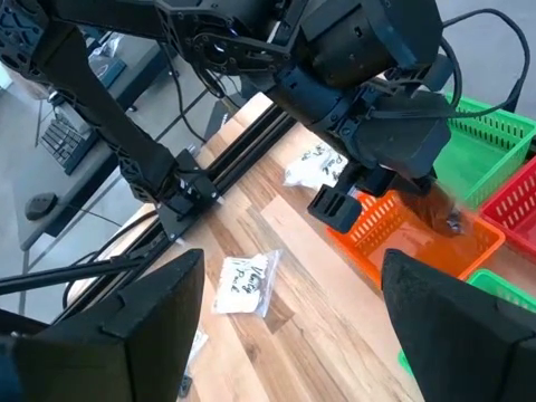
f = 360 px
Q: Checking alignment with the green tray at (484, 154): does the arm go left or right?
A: It's right for the green tray at (484, 154).
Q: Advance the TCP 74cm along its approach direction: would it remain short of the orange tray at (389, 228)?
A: no
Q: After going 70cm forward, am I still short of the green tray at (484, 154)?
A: no
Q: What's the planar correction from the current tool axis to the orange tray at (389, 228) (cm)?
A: Shift 15.0cm right and 13.3cm down.
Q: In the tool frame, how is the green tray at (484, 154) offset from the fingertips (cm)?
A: Shift 25.7cm right, 4.2cm down and 32.7cm forward.
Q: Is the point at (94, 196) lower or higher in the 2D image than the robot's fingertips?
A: In the 2D image, the point at (94, 196) appears higher than the robot's fingertips.
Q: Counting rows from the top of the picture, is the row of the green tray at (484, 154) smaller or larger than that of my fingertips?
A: The row number is smaller for the green tray at (484, 154).
